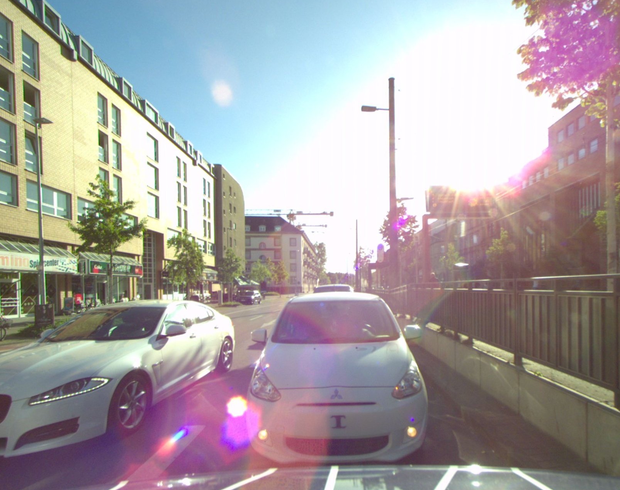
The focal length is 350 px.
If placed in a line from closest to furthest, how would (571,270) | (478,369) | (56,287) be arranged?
(478,369) → (56,287) → (571,270)

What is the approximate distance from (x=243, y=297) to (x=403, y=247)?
26.8 meters

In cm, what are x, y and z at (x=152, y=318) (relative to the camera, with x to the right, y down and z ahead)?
(-225, 108, 518)

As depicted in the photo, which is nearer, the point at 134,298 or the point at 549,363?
the point at 549,363

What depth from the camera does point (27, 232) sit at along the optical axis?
21329mm

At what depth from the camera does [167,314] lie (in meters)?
5.44

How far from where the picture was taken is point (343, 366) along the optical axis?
3.18 meters

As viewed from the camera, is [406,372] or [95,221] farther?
[95,221]

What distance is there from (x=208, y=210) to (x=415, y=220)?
1461 inches

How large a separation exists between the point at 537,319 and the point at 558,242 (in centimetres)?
4752

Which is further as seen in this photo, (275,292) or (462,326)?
(275,292)

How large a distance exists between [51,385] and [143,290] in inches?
1363

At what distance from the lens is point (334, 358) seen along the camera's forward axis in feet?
11.1

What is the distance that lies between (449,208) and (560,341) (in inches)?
235

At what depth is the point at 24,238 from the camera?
845 inches

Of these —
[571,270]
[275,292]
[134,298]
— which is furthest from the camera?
[275,292]

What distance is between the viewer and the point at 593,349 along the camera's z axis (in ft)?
8.08

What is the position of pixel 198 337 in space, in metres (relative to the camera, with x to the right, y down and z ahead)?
(-1.78, 1.51, 5.71)

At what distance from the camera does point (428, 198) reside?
27.8 feet

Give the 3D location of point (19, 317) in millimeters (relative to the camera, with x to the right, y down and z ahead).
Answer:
(-16558, 4264, 21158)

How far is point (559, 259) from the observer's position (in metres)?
36.9

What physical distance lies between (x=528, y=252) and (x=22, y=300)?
186ft

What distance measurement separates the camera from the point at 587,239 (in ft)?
134
